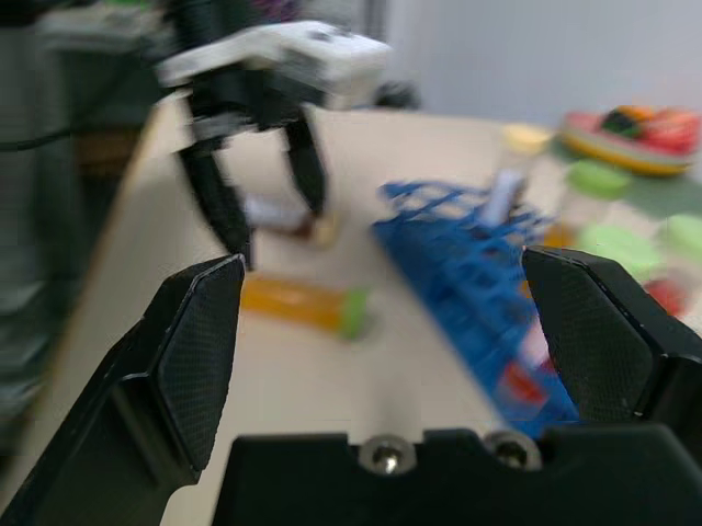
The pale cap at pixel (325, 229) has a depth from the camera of 37.7cm.
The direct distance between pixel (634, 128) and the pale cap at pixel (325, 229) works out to 54.1cm.
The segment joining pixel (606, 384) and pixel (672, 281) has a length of 18.9cm.
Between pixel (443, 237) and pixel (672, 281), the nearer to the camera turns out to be pixel (672, 281).
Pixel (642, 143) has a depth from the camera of 63.6cm.
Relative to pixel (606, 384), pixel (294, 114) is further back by 18.1cm.
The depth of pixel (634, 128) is 63.8cm.
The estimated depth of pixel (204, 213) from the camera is 24.3cm.
